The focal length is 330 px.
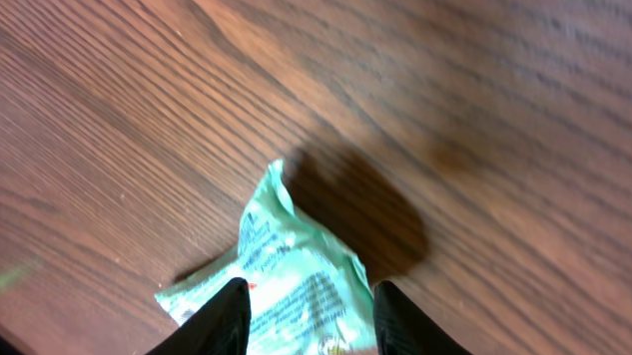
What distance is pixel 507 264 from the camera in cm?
12.1

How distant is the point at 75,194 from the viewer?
190 mm

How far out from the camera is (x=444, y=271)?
13.1cm

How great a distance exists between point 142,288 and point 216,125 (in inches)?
5.05

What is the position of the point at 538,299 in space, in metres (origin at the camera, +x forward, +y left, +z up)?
(0.122, -0.084, -0.046)

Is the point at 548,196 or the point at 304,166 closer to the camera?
the point at 548,196

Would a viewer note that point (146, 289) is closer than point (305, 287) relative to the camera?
No

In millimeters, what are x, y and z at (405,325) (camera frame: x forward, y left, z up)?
(66, -18, -30)

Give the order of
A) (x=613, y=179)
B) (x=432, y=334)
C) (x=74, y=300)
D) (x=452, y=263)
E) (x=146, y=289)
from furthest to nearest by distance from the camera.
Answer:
(x=74, y=300), (x=146, y=289), (x=452, y=263), (x=613, y=179), (x=432, y=334)

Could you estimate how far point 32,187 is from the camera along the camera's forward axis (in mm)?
202

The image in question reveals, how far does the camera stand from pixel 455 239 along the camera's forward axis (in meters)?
0.12

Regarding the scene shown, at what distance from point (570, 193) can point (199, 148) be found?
14.5cm

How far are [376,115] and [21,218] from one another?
0.822ft

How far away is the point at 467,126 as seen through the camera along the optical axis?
0.358 feet

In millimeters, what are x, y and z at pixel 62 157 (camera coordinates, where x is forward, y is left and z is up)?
(182, 144, 12)

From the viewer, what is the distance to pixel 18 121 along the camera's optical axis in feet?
0.60

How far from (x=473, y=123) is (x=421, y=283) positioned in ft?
0.23

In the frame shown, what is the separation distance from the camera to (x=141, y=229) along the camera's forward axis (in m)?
0.18

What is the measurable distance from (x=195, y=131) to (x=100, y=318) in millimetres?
180

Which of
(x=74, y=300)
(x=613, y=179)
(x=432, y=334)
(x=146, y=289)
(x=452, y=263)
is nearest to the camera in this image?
(x=432, y=334)

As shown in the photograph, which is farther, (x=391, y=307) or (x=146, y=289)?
(x=146, y=289)

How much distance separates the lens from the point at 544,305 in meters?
0.12

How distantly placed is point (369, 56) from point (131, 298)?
208 mm
